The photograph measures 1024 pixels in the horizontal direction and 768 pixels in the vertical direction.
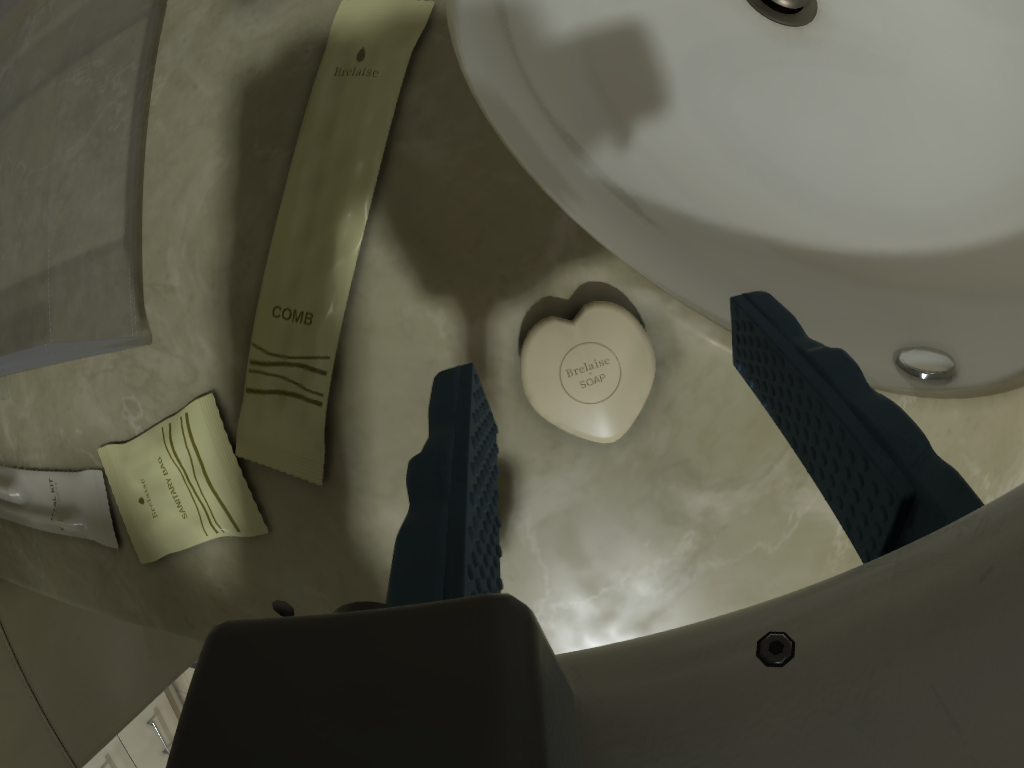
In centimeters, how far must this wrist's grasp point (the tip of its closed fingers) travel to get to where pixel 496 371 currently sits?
4.7

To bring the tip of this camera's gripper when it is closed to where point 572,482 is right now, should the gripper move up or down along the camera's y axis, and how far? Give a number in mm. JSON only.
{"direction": "down", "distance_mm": 34}

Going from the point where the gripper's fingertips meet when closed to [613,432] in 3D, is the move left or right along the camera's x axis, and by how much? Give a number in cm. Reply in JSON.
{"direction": "right", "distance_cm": 4.1}

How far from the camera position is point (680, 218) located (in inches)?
10.12

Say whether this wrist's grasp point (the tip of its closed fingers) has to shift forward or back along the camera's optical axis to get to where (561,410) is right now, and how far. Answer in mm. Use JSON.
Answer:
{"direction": "forward", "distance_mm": 34}

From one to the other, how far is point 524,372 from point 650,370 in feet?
0.14

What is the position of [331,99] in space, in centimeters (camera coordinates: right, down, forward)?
(-7.2, -11.4, 17.2)

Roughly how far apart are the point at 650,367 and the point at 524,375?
0.140 feet

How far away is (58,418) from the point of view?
0.690ft

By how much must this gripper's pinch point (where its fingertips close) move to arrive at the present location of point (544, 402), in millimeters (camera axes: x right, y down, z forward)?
(17, 4, 34)

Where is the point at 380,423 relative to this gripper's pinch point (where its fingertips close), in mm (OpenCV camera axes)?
(-44, 13, 53)

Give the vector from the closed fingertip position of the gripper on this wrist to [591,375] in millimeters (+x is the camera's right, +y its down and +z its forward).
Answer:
(33, -5, 31)

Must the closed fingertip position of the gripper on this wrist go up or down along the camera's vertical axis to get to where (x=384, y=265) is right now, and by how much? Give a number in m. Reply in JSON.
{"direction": "up", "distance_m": 0.047}

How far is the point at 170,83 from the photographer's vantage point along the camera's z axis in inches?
7.16

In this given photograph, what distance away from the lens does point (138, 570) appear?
21.5 centimetres

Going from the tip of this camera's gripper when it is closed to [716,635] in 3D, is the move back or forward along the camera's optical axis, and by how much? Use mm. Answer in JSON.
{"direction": "back", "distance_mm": 90}

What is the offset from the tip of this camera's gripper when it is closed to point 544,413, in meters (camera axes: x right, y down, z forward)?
(0.018, 0.007, 0.035)

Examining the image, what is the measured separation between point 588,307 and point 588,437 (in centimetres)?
4.4

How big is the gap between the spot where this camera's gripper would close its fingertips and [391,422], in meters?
0.07

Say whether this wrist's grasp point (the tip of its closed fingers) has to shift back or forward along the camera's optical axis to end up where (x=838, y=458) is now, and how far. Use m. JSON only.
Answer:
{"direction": "back", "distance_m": 0.056}
